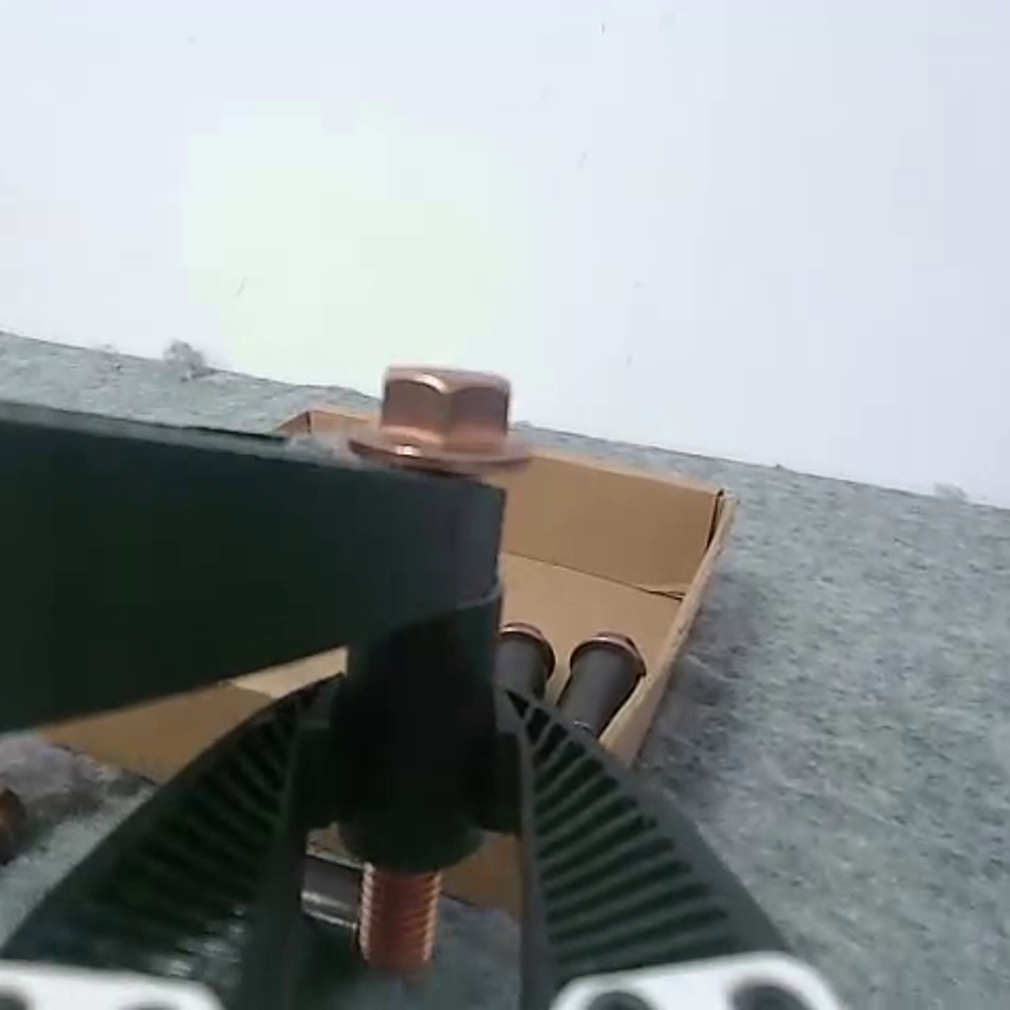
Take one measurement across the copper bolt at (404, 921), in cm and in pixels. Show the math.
Actual span ≈ 1.0 cm
Opposite edges: (360, 917), (435, 925)
Span in the image = sqrt((435 - 360)^2 + (925 - 917)^2) = 75 px
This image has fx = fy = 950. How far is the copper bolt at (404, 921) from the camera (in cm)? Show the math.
Distance = focal length * actual span / span in the image = 950 * 1.0 / 75 = 12.7 cm
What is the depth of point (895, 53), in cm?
35.4
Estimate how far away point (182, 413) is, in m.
0.471
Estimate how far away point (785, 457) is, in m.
0.422
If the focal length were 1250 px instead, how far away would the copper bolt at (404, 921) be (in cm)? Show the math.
Distance = focal length * actual span / span in the image = 1250 * 1.0 / 75 = 16.7 cm
